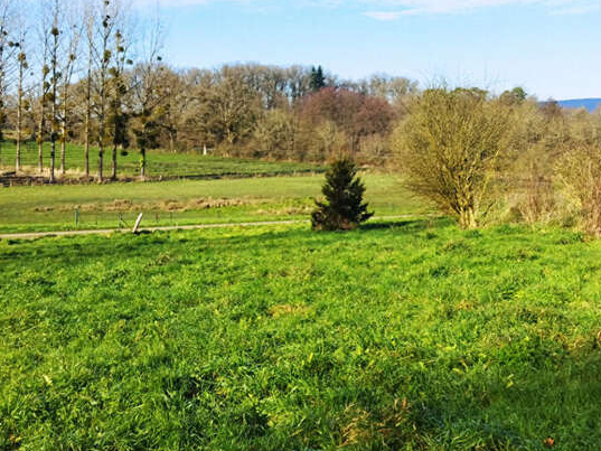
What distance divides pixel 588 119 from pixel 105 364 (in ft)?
157

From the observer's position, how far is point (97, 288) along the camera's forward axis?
35.8 feet

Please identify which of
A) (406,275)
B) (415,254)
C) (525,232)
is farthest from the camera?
(525,232)

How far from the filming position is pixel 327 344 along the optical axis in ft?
24.6

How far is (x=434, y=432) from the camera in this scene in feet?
17.6

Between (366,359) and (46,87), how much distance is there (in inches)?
1960

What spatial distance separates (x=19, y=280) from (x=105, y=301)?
271 centimetres

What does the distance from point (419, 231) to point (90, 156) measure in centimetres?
5188

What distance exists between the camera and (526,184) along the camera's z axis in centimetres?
2280

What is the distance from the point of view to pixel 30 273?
1223cm

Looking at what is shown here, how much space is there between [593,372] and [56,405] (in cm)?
509

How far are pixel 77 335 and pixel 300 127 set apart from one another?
70428mm

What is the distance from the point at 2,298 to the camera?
1015 cm

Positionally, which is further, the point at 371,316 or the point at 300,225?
the point at 300,225

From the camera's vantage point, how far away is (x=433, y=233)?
17.8 metres

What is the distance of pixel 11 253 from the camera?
1519 cm

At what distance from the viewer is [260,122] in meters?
76.9

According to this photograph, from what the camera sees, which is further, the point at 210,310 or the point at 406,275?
the point at 406,275

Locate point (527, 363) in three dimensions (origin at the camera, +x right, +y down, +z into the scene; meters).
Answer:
(2.30, 1.38, 6.86)

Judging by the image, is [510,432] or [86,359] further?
[86,359]

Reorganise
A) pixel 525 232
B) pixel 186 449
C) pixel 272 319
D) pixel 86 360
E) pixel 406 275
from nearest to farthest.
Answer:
pixel 186 449 → pixel 86 360 → pixel 272 319 → pixel 406 275 → pixel 525 232

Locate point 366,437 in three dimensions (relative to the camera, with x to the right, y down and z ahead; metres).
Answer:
(0.50, 1.62, 5.21)

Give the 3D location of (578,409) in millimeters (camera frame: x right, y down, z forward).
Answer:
(2358, 1545, 5817)
